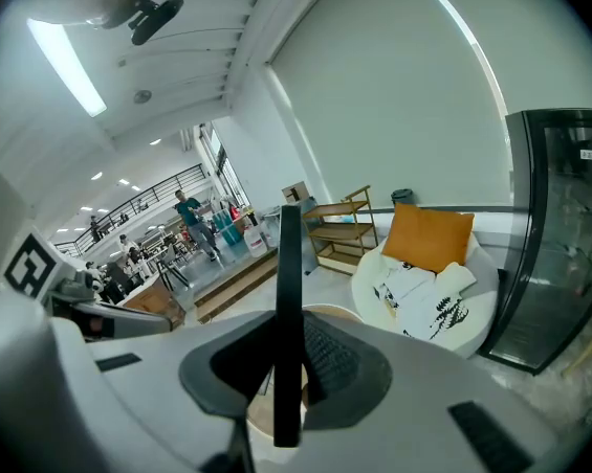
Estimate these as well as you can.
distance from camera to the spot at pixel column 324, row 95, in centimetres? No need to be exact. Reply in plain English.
The camera sees the spot at pixel column 324, row 95 at a depth of 122 cm.
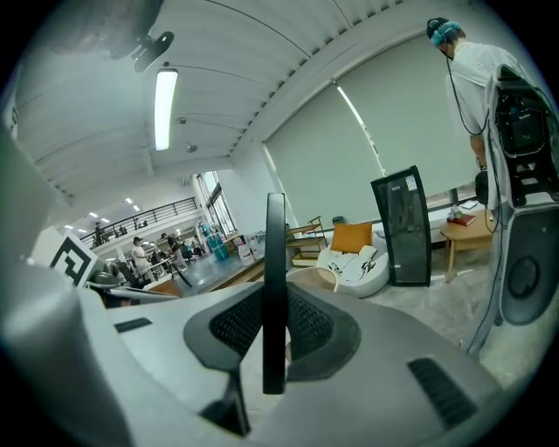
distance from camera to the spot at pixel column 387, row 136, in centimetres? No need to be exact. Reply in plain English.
The camera sees the spot at pixel column 387, row 136 at a depth of 120 cm.
